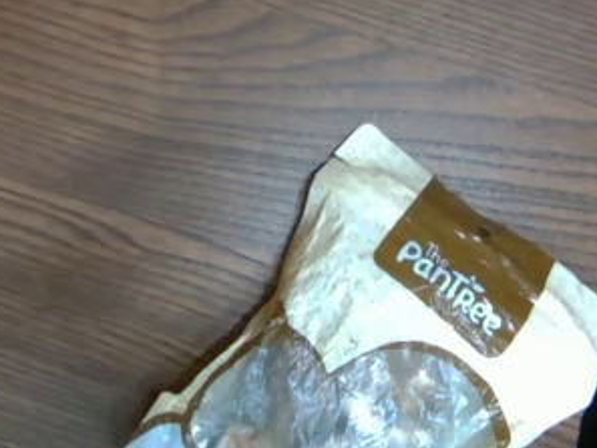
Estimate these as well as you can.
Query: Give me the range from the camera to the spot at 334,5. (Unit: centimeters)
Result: The spot at 334,5 sits about 33.6 centimeters away.
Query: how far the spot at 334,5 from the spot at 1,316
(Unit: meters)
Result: Somewhere around 0.229 meters.
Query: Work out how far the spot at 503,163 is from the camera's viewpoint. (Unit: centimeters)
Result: Around 34.2 centimeters.
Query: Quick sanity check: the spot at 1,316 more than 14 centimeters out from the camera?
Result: yes
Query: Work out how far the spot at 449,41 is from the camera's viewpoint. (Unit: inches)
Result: Roughly 13.5 inches.
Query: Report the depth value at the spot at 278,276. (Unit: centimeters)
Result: Somewhere near 32.4 centimeters.
